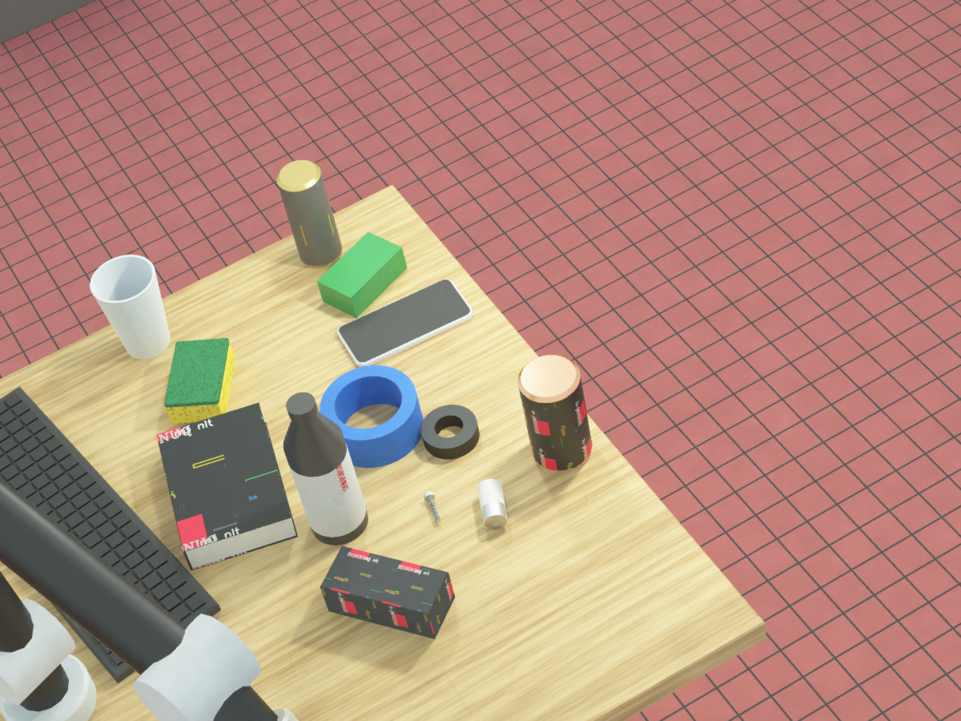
**Could you work out the distance between point (536,384) and the book at (225,486)? Round it. Reply in plain English.**
0.4 m or so.

**Could you work out the distance between the bottle at (323,473) and point (185,519)? Round it. Reply in plain English.**
0.2 m or so.

**Could you work out the distance between the box at (388,592) and point (79,260)? Round it. Reply in plain English.**
1.6 m or so.

**Could you work out the distance between point (858,188) and point (286,719)? Round it. Reply in plain English.**
1.9 m or so.

